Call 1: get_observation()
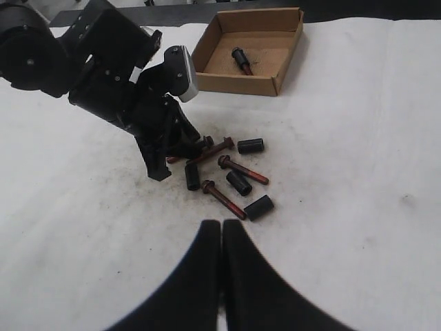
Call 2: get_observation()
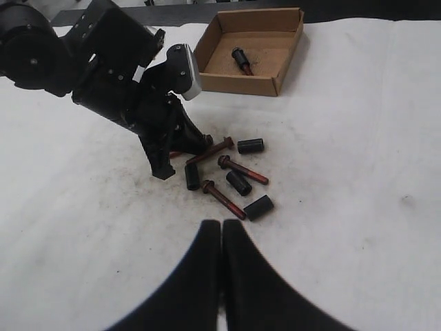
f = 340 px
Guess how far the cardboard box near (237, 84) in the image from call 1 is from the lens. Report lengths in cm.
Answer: About 51.3 cm from the camera.
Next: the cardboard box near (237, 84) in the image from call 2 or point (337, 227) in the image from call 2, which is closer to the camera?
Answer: Point (337, 227) in the image from call 2 is in front.
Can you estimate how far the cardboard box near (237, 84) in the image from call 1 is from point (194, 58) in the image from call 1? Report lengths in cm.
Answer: Approximately 10.3 cm.
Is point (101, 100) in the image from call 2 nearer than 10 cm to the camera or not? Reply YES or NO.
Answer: NO.
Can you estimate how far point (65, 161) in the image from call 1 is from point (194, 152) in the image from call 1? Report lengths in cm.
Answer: Roughly 24.6 cm in a straight line.
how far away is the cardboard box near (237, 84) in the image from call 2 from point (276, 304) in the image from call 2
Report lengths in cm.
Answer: approx 46.4 cm
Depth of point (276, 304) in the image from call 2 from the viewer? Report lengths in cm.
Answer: About 6.8 cm.
